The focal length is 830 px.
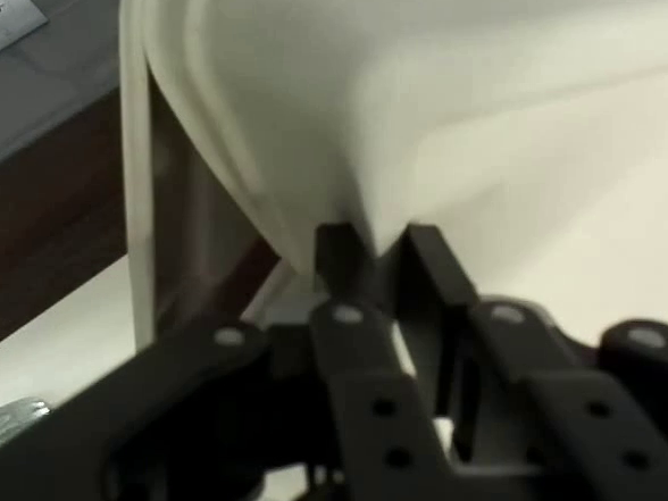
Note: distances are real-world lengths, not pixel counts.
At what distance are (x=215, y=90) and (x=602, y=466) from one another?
11.1 cm

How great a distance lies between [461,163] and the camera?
0.169m

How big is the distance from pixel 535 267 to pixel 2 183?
0.612 feet

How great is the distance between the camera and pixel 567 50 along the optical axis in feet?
0.559

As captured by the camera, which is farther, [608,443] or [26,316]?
[26,316]

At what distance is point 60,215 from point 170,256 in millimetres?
90

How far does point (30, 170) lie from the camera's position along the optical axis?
0.285 metres

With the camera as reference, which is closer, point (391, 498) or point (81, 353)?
point (391, 498)

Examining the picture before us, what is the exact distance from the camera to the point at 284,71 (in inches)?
6.40

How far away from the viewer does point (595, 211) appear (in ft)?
0.640

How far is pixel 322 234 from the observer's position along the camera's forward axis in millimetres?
163

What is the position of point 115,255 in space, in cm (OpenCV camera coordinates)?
(-7.5, 0.2, 27.8)

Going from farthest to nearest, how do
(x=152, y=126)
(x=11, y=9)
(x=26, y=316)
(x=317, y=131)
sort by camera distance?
(x=11, y=9) > (x=26, y=316) > (x=152, y=126) > (x=317, y=131)

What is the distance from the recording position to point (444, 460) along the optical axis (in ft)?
0.304

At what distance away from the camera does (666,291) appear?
22.3 cm

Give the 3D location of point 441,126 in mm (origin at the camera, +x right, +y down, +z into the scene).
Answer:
(20, -24, 162)

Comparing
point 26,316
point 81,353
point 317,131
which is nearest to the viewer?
point 317,131

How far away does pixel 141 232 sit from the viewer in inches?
8.03

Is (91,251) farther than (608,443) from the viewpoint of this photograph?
Yes

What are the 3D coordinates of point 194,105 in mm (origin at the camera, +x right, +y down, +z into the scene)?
(-30, -31, 174)

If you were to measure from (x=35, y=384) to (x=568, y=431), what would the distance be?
247 mm

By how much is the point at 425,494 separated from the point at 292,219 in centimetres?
9.7

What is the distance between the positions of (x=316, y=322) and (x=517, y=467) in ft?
0.114
